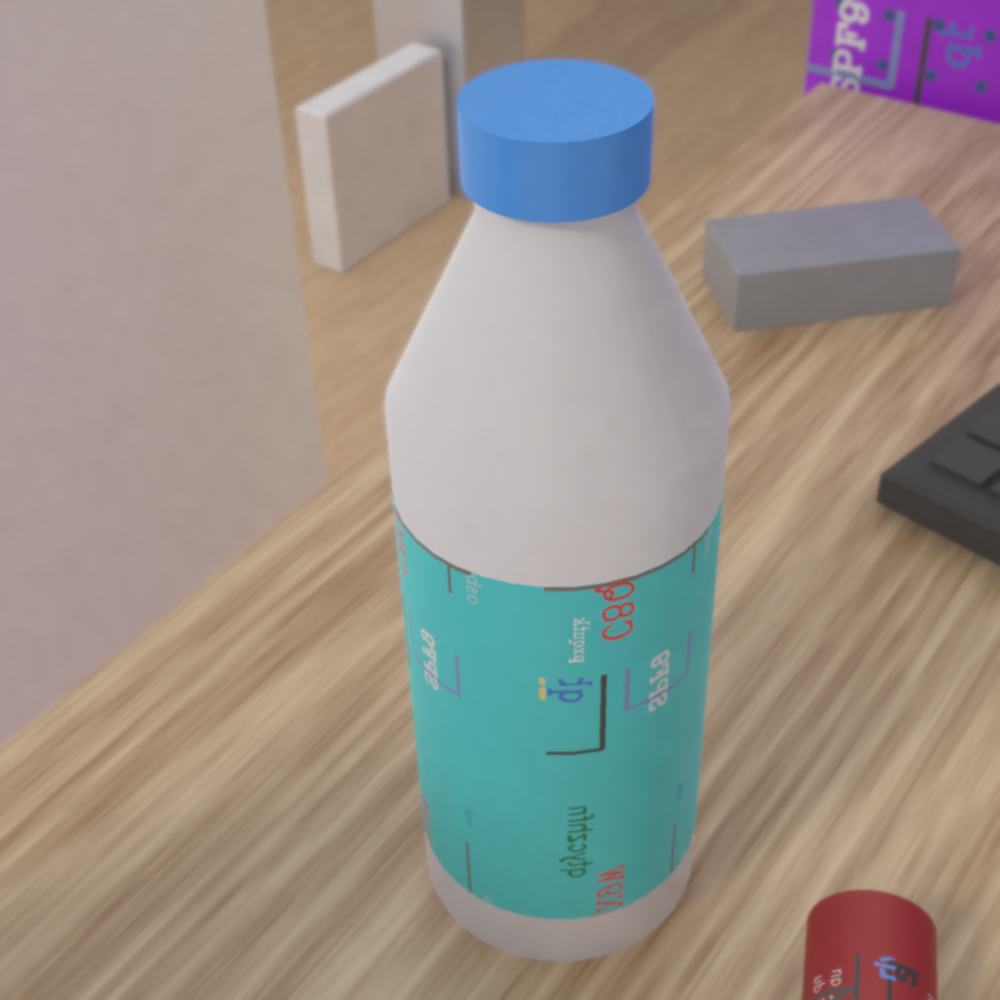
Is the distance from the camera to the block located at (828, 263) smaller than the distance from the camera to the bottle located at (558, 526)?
no
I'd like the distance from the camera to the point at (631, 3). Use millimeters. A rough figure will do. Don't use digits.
two thousand nine hundred ninety-seven millimetres
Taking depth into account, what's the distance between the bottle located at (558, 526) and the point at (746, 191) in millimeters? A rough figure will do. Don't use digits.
three hundred seventy-five millimetres
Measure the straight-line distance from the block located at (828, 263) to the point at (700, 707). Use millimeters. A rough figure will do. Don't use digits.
two hundred forty-four millimetres
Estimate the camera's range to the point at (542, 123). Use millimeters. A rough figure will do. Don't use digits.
two hundred twenty-one millimetres
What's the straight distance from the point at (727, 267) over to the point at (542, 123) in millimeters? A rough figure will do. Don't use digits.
two hundred ninety-one millimetres
